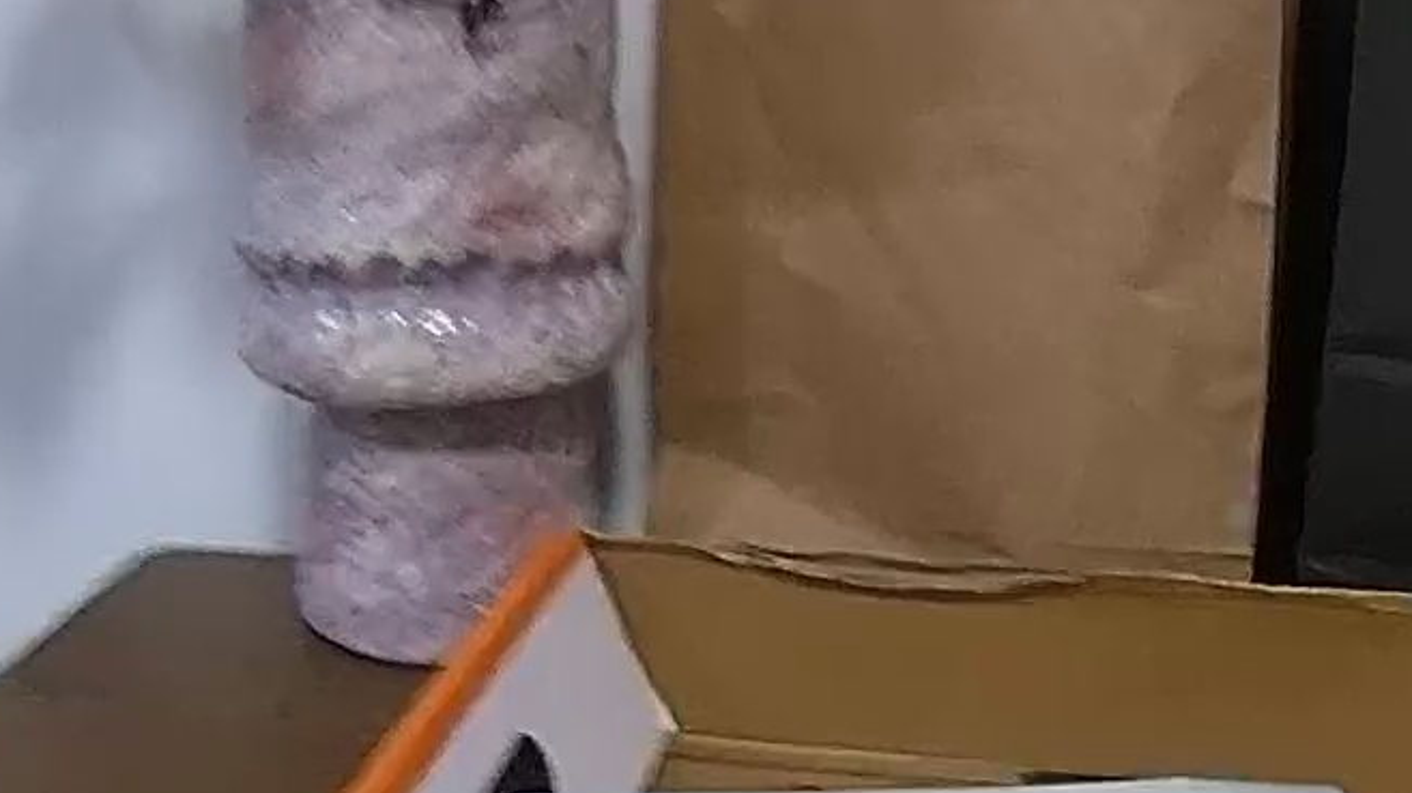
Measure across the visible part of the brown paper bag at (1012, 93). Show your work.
Physical size: about 20.4 cm
Edge pixels: (661, 74), (1275, 108)
Size in pixels = sqrt((1275 - 661)^2 + (108 - 74)^2) = 615 px
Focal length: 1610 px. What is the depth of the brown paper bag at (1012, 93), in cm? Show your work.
Depth = focal length * physical size / size in pixels = 1610 * 20.4 / 615 = 53.4 cm
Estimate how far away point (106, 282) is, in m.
0.594
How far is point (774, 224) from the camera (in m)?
0.517
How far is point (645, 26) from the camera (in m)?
0.537
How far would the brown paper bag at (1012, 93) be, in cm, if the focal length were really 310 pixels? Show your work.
Depth = focal length * physical size / size in pixels = 310 * 20.4 / 615 = 10.3 cm
